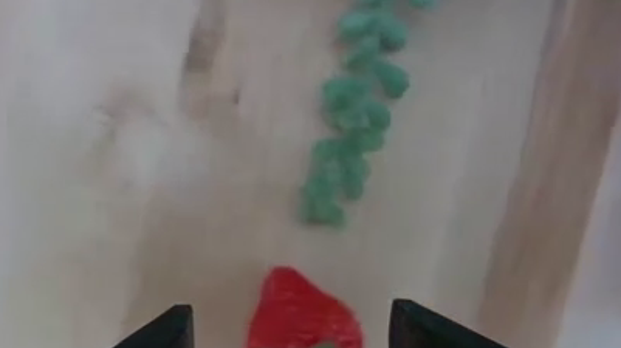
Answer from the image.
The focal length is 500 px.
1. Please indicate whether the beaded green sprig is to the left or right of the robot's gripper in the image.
right
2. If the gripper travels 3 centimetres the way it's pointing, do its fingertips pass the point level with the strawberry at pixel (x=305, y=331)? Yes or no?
yes
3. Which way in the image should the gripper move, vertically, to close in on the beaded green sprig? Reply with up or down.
up
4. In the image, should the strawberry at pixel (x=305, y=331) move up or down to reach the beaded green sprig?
up
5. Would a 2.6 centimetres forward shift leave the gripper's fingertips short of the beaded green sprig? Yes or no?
yes
